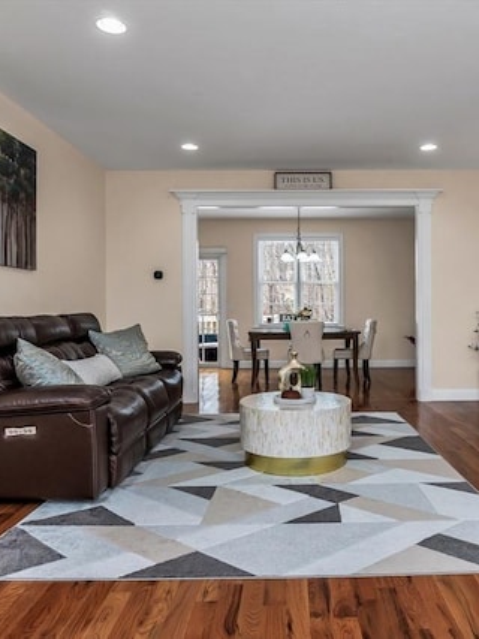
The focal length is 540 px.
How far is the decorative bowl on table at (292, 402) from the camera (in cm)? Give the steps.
Edge pixels: (274, 402), (315, 401)
Actual size ≈ 26.4 cm
Size in the image = √((315 − 274)² + (402 − 401)²) = 41 px
Distance = focal length × actual size ÷ size in the image = 540 × 26.4 ÷ 41 = 347.7 cm
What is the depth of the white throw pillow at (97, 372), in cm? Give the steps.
Edge pixels: (64, 360), (122, 376)
Actual size ≈ 42.4 cm
Size in the image = √((122 − 64)² + (376 − 360)²) = 60 px
Distance = focal length × actual size ÷ size in the image = 540 × 42.4 ÷ 60 = 381.6 cm
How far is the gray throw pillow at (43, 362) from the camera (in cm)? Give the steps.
Edge pixels: (15, 351), (83, 383)
Actual size ≈ 43.2 cm
Size in the image = √((83 − 15)² + (383 − 351)²) = 75 px
Distance = focal length × actual size ÷ size in the image = 540 × 43.2 ÷ 75 = 311.0 cm
